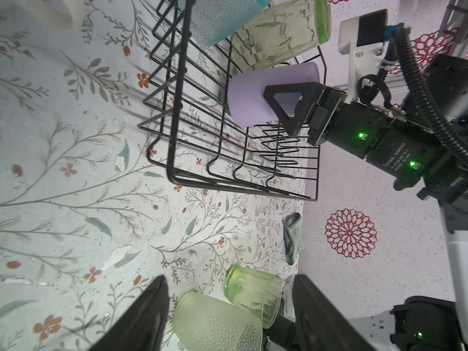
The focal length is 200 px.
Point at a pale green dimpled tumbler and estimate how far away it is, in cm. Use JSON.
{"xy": [212, 325], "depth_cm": 24.8}
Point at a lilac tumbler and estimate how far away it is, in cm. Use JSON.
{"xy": [251, 110], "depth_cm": 31.2}
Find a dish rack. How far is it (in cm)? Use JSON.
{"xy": [247, 156], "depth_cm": 43.6}
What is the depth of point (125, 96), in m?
0.22
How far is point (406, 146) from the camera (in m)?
0.21
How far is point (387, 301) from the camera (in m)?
0.66
